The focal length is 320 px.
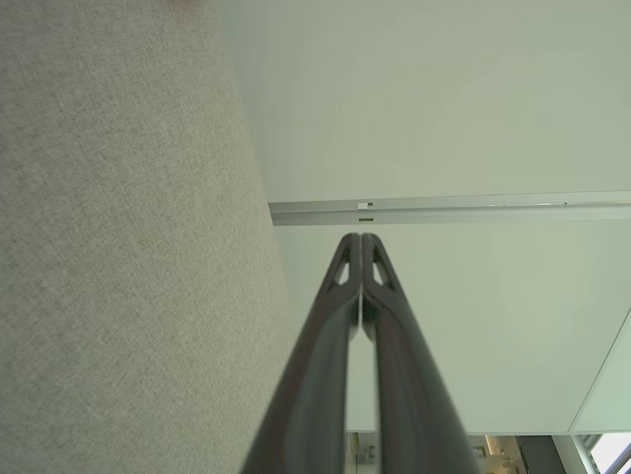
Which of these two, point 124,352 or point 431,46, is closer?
point 124,352

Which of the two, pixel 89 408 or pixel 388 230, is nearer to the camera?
pixel 89 408

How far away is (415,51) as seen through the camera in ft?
1.838

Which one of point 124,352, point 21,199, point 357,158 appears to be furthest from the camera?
point 357,158

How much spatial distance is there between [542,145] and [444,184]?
0.683 ft

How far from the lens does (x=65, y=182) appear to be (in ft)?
0.514

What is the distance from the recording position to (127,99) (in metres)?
0.191

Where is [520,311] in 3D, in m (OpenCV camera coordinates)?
(0.572, 0.208, 0.847)

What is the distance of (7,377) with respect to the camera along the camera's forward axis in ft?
0.446

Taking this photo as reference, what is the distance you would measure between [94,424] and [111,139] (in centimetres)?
15.1

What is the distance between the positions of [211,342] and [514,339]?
3.127ft

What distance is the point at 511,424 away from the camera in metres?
1.147

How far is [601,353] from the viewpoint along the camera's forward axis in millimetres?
873

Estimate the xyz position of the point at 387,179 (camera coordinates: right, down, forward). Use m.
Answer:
(0.163, -0.130, 0.710)

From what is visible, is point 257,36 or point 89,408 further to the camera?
point 257,36

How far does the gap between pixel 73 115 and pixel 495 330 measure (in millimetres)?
1044

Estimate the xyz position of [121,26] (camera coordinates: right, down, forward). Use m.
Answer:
(-0.111, -0.121, 0.186)

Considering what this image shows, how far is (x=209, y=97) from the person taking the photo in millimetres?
280

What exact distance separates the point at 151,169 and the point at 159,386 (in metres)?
0.140

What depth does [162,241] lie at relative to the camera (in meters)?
0.221

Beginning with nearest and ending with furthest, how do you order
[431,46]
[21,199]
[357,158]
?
[21,199] < [431,46] < [357,158]

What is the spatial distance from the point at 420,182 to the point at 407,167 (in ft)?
0.152

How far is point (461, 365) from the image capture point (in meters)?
1.011
